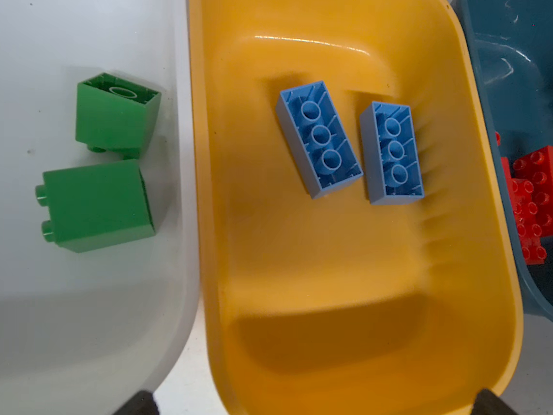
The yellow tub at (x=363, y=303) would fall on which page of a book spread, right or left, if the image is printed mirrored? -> left
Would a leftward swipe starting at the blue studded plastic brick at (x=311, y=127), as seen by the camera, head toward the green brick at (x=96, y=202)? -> yes
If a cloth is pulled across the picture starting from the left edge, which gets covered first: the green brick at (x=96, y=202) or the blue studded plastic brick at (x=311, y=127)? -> the green brick
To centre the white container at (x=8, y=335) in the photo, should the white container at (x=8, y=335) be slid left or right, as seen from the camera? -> right
